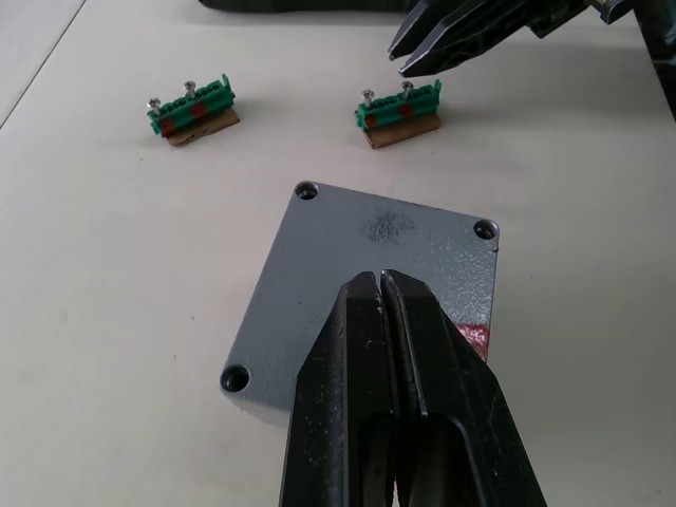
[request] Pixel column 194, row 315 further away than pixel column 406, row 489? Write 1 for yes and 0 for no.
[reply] 1
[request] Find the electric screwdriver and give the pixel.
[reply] can't see any electric screwdriver
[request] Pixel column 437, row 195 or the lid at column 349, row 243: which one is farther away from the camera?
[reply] pixel column 437, row 195
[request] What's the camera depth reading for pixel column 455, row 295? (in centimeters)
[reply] 12.5 cm
